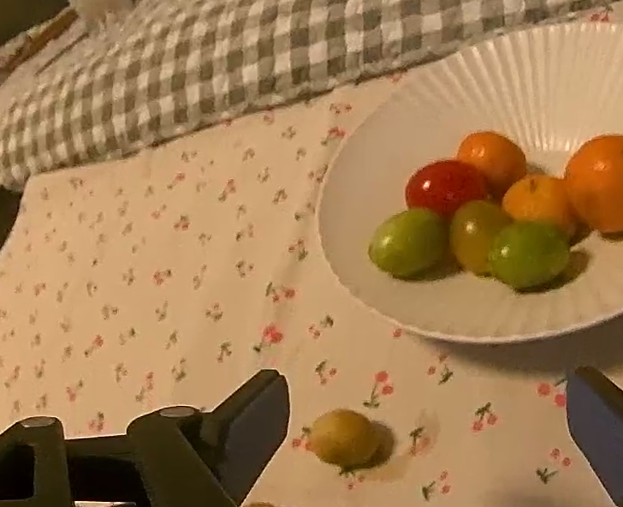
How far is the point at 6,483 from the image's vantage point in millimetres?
80

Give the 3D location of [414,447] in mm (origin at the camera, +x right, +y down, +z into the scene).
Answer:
(41, 81, 254)

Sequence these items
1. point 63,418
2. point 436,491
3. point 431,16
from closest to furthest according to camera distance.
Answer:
point 436,491 < point 63,418 < point 431,16

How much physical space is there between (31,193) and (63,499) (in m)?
0.623

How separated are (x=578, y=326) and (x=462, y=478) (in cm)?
7.5

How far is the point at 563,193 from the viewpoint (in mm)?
262

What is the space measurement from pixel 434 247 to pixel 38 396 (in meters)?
0.302

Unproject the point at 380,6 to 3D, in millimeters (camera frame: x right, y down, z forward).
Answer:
(47, -185, 454)

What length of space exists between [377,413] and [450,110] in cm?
17.6

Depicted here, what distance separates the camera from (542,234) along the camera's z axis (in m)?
0.240

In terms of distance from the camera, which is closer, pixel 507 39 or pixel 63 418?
pixel 507 39

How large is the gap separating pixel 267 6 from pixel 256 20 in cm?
1.5

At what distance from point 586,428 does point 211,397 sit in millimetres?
249

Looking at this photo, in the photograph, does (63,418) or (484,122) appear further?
(63,418)

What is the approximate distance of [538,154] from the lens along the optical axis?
12.70 inches

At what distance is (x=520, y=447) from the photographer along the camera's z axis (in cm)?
22.7

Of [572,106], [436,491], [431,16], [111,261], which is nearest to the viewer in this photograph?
[436,491]

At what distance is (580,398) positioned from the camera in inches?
4.34

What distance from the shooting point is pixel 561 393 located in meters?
0.234

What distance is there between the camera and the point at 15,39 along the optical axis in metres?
1.188

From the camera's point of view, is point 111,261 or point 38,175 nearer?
point 111,261

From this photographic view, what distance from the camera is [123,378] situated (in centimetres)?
38.0

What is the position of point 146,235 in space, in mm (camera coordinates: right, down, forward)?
(-126, -13, 478)
